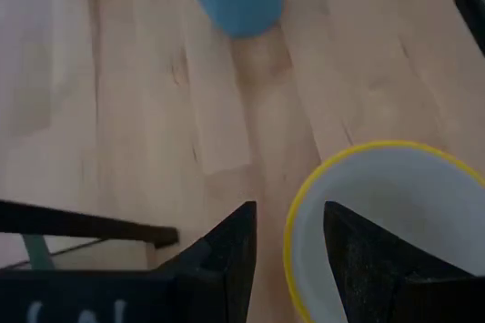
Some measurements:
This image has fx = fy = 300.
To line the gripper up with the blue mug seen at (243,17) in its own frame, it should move 3.3 centimeters left and 9.0 centimeters up.
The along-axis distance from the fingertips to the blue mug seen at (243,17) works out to 18.6 centimeters.
